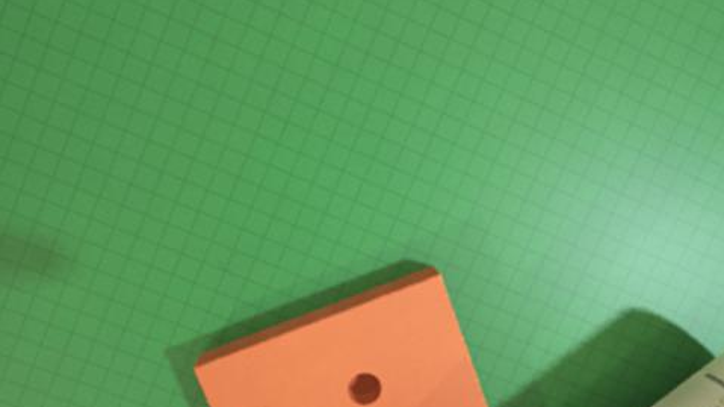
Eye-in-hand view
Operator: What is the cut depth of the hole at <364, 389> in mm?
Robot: 10 millimeters.
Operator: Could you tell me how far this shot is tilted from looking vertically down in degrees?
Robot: 9°.
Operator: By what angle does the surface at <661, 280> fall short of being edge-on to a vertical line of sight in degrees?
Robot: 90°.
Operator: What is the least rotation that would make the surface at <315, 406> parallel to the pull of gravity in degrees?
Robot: 90°.
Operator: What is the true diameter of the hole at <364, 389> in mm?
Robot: 13 millimeters.
